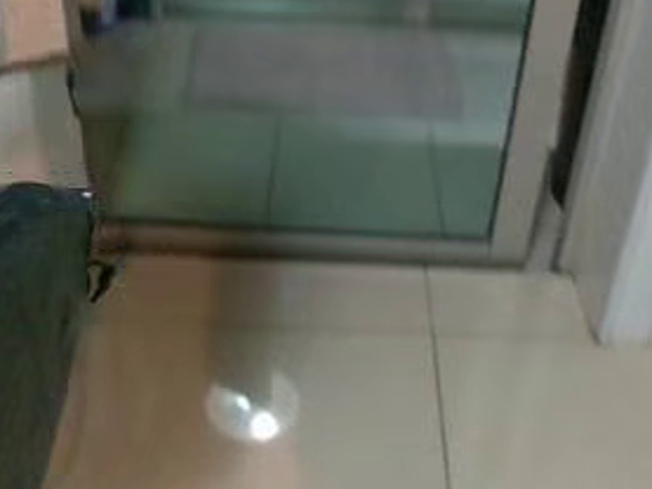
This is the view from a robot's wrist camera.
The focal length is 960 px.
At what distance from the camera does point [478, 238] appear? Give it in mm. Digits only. 1211
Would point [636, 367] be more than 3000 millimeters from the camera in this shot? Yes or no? no
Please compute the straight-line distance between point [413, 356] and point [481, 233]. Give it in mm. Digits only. 208
